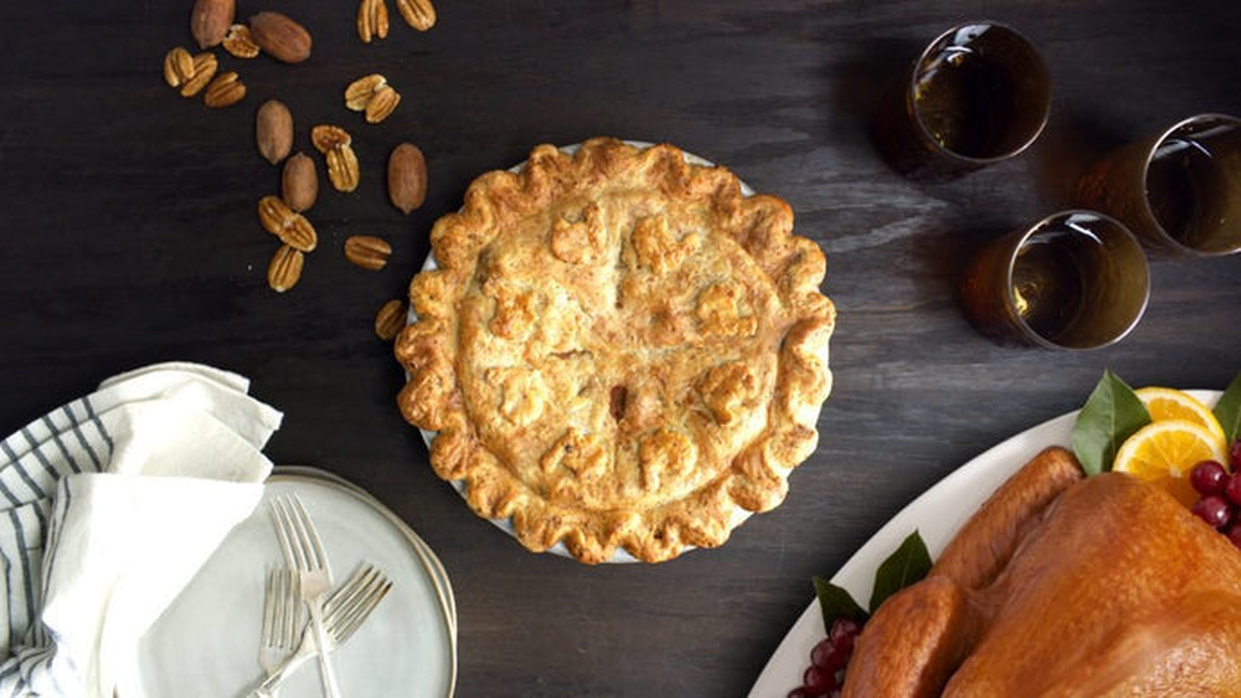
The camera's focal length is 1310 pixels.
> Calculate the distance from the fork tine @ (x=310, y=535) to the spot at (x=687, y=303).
Roughly 25.7 cm.
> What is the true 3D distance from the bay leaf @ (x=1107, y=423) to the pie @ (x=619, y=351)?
Roughly 29.3 cm.
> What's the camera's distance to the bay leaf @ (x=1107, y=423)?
Roughly 77.9 cm.
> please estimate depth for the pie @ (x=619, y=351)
Roughly 76.3 cm.
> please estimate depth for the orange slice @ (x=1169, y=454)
Roughly 76.7 cm.
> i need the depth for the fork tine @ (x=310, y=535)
Roughly 76.1 cm.
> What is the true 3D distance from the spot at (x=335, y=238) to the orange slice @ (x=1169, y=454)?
Roughly 51.4 cm.
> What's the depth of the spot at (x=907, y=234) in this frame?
Roughly 81.9 cm.
